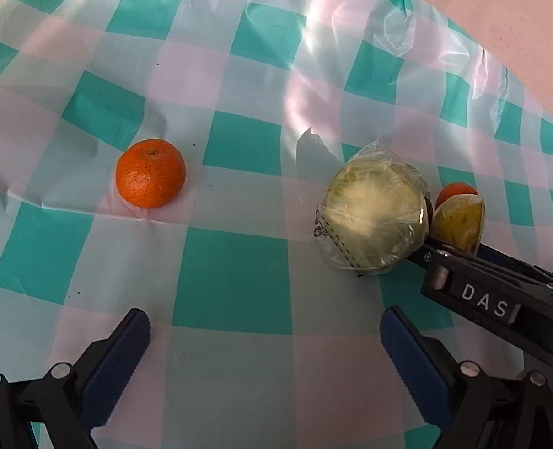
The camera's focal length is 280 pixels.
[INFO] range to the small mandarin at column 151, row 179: 13 centimetres
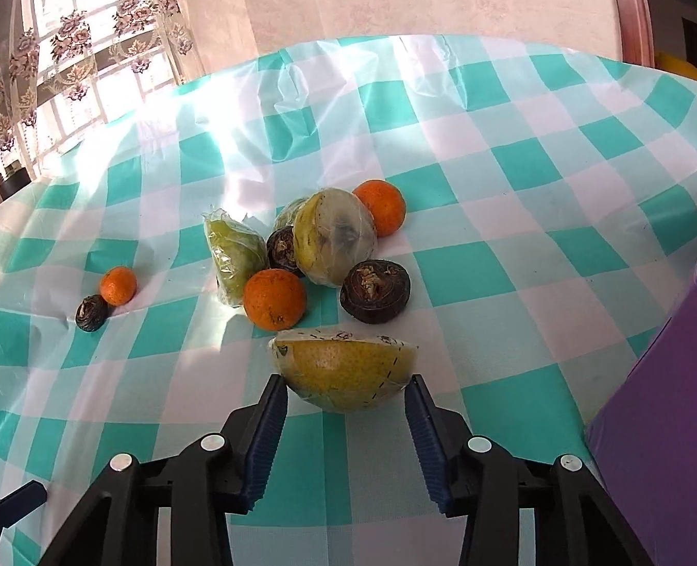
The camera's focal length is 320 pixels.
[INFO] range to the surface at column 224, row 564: 4 centimetres
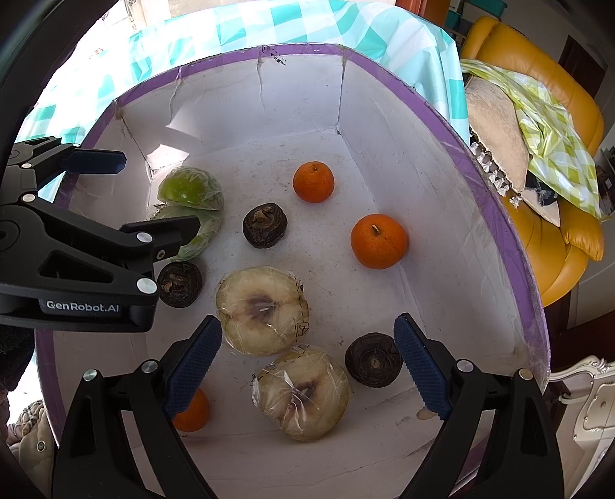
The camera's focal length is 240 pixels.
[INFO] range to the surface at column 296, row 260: 20 centimetres
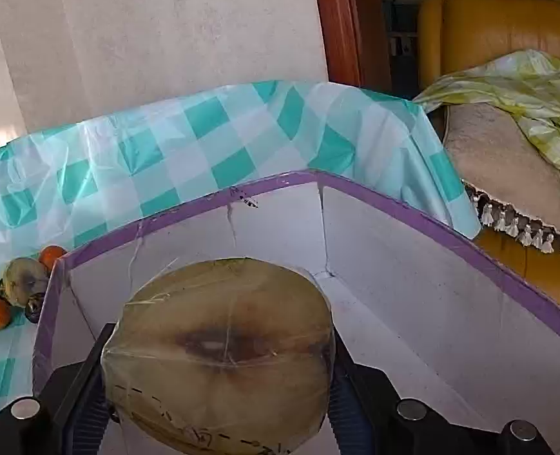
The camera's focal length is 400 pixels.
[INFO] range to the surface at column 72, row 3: 91 centimetres
